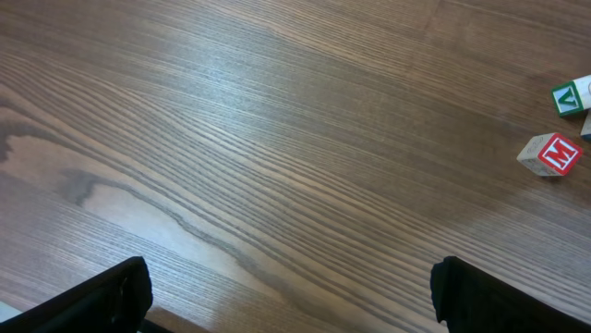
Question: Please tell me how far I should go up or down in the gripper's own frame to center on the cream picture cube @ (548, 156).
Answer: Down 1.6 in

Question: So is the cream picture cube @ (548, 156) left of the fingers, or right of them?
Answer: Right

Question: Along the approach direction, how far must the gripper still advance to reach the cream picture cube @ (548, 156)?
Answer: 7.2 in

